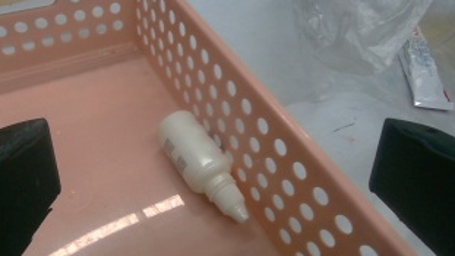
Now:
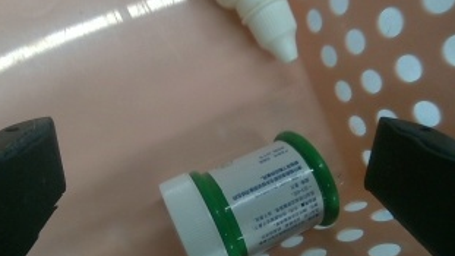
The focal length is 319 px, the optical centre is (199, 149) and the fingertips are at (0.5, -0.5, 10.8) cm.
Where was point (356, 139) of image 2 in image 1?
out of view
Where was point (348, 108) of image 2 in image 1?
[292, 247]
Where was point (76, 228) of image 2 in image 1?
out of view
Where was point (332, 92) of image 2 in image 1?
[280, 238]
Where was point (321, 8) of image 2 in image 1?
[256, 185]
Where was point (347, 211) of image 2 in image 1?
out of view
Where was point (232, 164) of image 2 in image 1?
out of view
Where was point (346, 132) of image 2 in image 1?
out of view
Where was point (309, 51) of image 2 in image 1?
[258, 213]
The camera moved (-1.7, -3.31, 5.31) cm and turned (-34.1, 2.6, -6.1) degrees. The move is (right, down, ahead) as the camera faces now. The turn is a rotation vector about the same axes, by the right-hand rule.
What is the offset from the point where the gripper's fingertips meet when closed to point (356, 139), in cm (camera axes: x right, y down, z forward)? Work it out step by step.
Same point in image 1: out of view, so can't triangulate
Depth by eye ~ 13.1 cm
Right of the camera = (x - centre x) * depth / focal length = (356 - 199) * 13.1 / 319 = 6.4 cm
Down from the camera = (y - centre y) * depth / focal length = (139 - 149) * 13.1 / 319 = -0.4 cm
Offset = (right, down, depth) - fingertips = (6.4, -0.4, 13.1) - (0.5, -0.5, 10.8) = (5.9, 0.1, 2.3) cm
Would closing now pinch that exact spot? no
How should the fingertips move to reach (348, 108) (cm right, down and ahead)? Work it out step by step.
Same point in image 1: (292, 247)
Lens distortion: small
Without the rotation = (292, 247) rotated by (34.1, -2.6, 6.1) degrees = (275, 60)
Shift in x = 275 - 348 = -73 px
Pixels from centre = 275 - 199 = 76 px
Depth = (focal length * move right - pixels from centre * move ahead) / shift = (319 * (-1.7) - 76 * 5.31) / (-73) = (-542.3 - 403.56) / (-73) = -945.86 / (-73) = 13.0 cm
Right of the camera = (x - centre x) * depth / focal length = (348 - 199) * 13.0 / 319 = 6.1 cm
Down from the camera = (y - centre y) * depth / focal length = (108 - 149) * 13.0 / 319 = -1.7 cm
Offset = (right, down, depth) - fingertips = (6.1, -1.7, 13.0) - (0.5, -0.5, 10.8) = (5.6, -1.2, 2.2) cm
Would closing now pinch that exact spot? no
